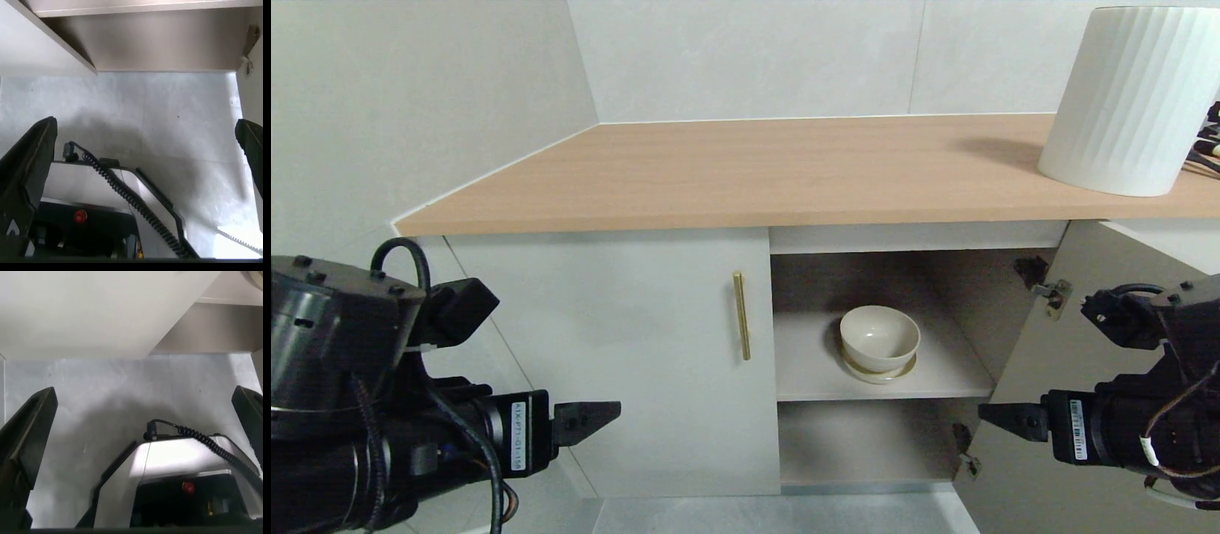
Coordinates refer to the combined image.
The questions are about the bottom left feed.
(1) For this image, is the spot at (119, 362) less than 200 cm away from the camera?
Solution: Yes.
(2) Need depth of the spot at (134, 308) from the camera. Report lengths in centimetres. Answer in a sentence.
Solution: The camera is separated from the spot at (134, 308) by 43.2 cm.
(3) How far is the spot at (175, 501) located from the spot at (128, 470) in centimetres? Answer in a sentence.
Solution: A string stretched from the spot at (175, 501) to the spot at (128, 470) would measure 14.6 cm.
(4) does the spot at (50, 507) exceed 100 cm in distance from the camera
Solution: No.
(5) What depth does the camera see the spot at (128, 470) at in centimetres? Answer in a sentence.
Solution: The spot at (128, 470) has a depth from the camera of 57.4 cm.
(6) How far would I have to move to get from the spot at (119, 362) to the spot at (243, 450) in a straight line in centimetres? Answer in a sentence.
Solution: A straight line from the spot at (119, 362) to the spot at (243, 450) would be 57.0 cm long.
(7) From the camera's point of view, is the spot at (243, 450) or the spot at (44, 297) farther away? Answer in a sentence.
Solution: Of the spot at (44, 297) and the spot at (243, 450), the one with the larger depth is the spot at (243, 450).
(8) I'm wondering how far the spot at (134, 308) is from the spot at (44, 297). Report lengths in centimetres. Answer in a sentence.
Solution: The straight-line distance between the spot at (44, 297) and the spot at (134, 308) is 15.2 cm.
